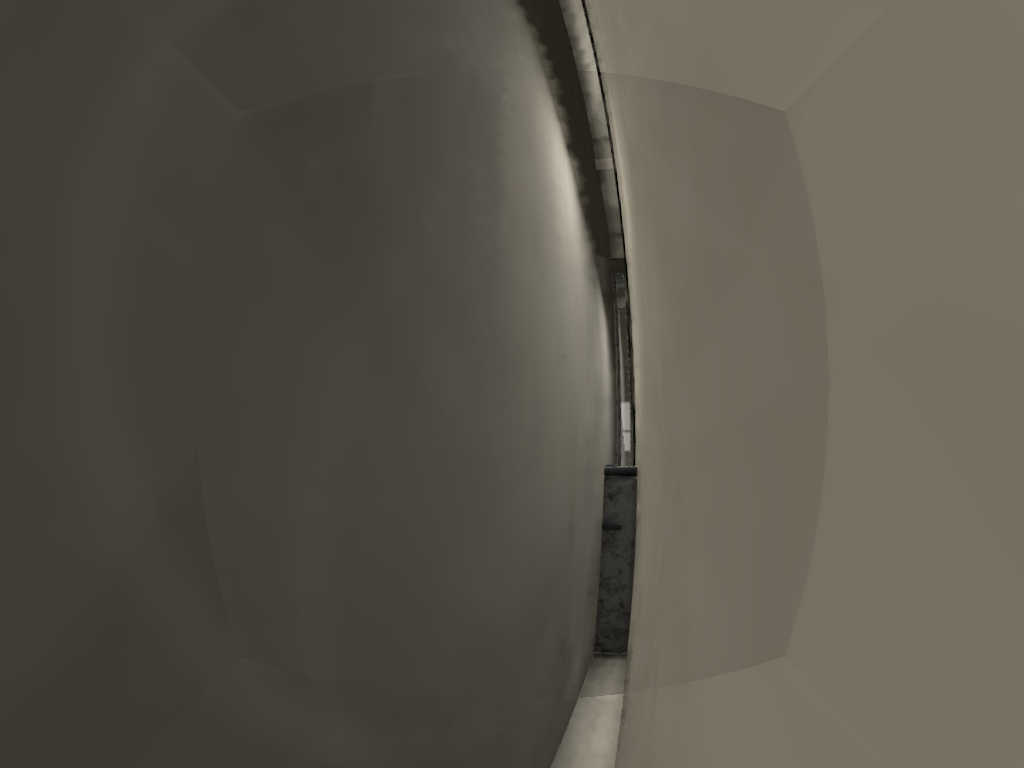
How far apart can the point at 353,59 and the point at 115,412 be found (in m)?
0.205

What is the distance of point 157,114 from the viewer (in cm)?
7.0

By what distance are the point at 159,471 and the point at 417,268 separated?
7.35 inches

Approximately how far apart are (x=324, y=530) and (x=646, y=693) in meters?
0.202

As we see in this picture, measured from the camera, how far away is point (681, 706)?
0.239 ft

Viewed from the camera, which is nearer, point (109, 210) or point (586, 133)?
point (109, 210)

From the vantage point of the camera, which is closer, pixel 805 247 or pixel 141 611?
pixel 805 247

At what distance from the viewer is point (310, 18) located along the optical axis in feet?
0.394

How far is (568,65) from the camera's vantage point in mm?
1391

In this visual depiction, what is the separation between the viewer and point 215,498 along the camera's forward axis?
0.102 metres

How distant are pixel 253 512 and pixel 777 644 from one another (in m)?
0.149

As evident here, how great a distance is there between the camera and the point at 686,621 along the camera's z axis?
90 mm

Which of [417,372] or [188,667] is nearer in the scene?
[188,667]

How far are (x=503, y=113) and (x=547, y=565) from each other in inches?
24.60

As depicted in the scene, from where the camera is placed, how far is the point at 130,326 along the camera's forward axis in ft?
0.248

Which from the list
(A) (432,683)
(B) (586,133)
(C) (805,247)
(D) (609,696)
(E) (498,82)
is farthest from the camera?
(B) (586,133)

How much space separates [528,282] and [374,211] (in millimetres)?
324

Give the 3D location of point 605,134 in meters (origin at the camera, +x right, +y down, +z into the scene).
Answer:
(0.661, -1.764, 2.423)

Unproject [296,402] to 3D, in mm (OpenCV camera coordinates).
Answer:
(-85, 7, 143)

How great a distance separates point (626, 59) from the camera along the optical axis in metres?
0.161

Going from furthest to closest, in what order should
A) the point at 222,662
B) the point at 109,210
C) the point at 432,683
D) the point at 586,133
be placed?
the point at 586,133
the point at 432,683
the point at 222,662
the point at 109,210

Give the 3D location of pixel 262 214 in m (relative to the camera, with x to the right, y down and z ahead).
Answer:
(-0.093, -0.063, 0.122)

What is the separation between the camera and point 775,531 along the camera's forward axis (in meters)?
0.036
